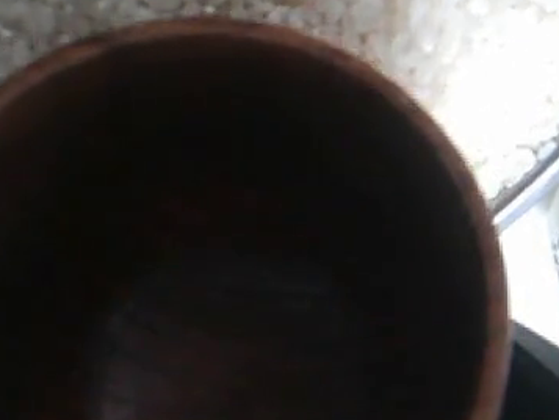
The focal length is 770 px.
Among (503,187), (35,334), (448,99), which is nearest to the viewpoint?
(35,334)

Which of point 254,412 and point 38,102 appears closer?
point 38,102

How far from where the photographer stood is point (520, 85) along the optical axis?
15.6 centimetres

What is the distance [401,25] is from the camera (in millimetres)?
128

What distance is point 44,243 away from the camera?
0.357ft

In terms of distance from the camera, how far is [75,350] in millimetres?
122

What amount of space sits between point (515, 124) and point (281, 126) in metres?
0.079

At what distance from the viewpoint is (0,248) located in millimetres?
101

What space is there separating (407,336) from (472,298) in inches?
1.00

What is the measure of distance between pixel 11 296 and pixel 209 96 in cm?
4.0

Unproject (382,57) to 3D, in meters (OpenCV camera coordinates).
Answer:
(0.017, -0.026, 0.132)

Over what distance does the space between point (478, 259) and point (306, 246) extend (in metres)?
0.043

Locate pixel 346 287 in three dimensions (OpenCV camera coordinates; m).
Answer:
(0.011, 0.013, 0.128)

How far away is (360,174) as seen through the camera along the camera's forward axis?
0.108m

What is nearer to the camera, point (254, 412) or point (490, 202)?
point (254, 412)

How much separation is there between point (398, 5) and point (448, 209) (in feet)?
0.148

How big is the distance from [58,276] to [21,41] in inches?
1.39

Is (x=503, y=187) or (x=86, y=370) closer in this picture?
(x=86, y=370)

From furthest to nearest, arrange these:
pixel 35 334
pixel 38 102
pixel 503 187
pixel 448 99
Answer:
pixel 503 187 → pixel 448 99 → pixel 35 334 → pixel 38 102

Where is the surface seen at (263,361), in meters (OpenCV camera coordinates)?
(-0.003, 0.025, 0.129)

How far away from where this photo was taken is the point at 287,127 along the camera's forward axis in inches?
4.16

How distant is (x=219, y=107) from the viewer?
103mm

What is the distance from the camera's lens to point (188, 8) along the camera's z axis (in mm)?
116
